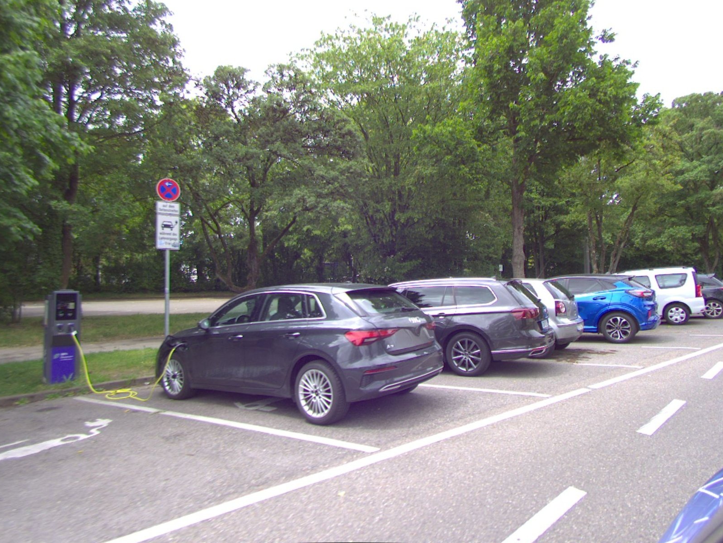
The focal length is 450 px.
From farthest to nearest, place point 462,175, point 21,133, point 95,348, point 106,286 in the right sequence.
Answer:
point 106,286 → point 462,175 → point 95,348 → point 21,133

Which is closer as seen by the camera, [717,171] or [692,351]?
[692,351]

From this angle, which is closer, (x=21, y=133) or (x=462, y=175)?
(x=21, y=133)

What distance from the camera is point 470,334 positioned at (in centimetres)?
679

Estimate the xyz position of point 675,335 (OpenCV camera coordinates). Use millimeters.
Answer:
(7111, 1379, 10333)

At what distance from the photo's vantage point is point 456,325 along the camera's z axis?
6.92 meters

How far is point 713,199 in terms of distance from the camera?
2460cm

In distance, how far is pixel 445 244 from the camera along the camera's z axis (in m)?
21.0

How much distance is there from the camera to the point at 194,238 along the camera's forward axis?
31651 mm

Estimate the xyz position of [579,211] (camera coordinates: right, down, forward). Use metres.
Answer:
(9.99, -2.62, 20.73)

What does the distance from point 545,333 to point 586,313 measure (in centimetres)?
423

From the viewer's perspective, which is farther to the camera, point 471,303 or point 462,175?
point 462,175

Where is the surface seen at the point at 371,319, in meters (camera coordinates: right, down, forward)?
(0.09, 0.45, 4.45)

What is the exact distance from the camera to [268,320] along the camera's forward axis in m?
5.13

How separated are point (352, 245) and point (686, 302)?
21.7 meters

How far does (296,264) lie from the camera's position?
37.4 meters

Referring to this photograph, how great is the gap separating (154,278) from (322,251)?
13.0 metres

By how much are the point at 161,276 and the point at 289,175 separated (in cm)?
2247

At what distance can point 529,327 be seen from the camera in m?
6.47

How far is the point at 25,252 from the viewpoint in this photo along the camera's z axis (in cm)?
1378

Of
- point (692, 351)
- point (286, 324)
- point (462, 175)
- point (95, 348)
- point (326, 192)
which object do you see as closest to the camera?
point (286, 324)

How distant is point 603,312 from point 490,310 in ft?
15.5

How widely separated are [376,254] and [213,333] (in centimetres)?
1513
